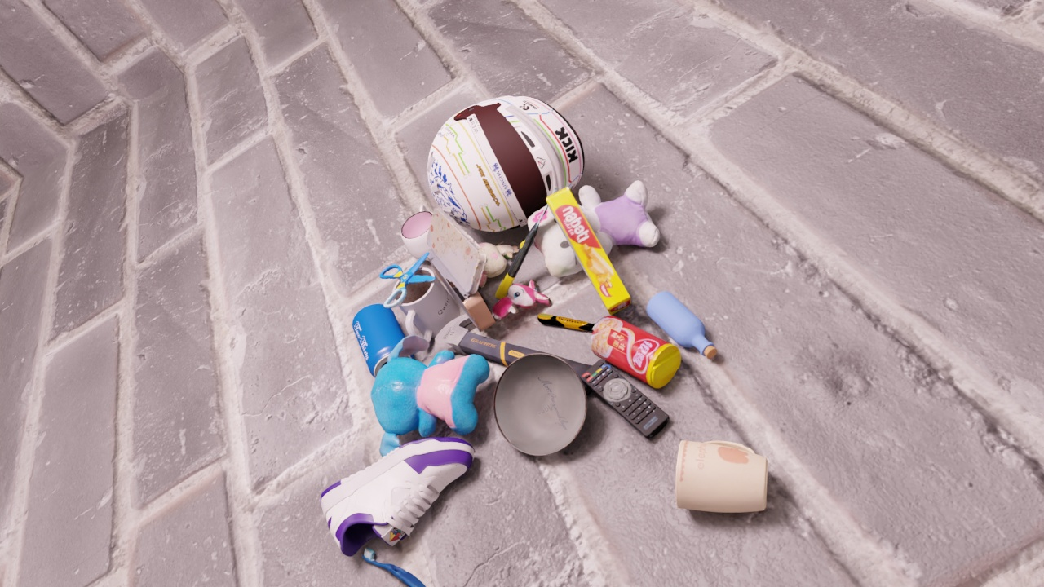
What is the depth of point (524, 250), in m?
1.246
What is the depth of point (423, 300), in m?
1.267
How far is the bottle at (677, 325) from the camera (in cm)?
109.5
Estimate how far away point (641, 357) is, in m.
1.061
